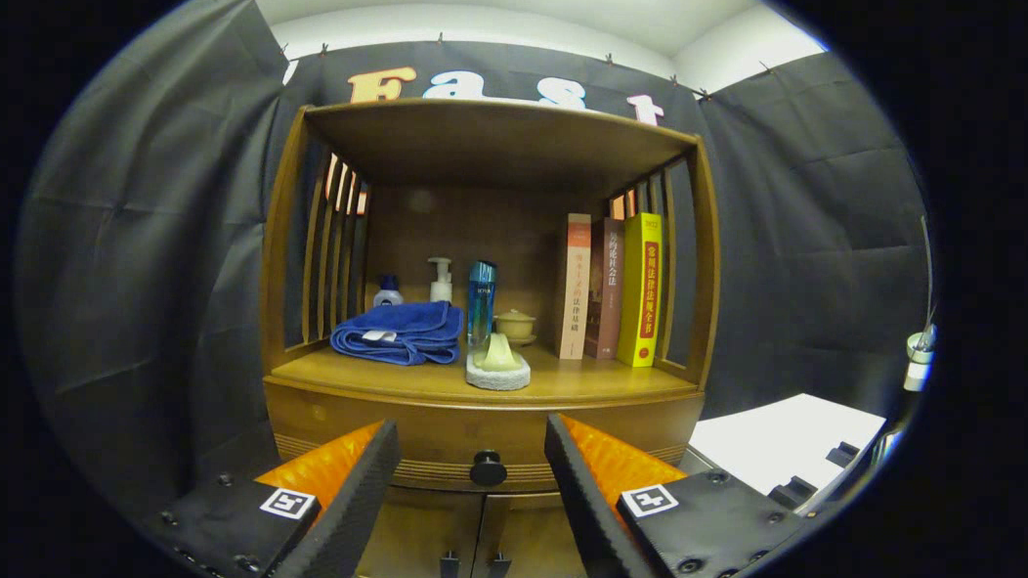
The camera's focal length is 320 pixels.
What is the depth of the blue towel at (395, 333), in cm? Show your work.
Real size ≈ 19.7 cm
Edge pixels: (330, 335), (460, 333)
Apparent size = √((460 − 330)² + (335 − 333)²) = 130 px
Distance = focal length × real size ÷ apparent size = 320 × 19.7 ÷ 130 = 48.5 cm
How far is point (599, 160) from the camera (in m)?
0.473
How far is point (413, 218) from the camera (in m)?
0.688
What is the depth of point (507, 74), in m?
1.013
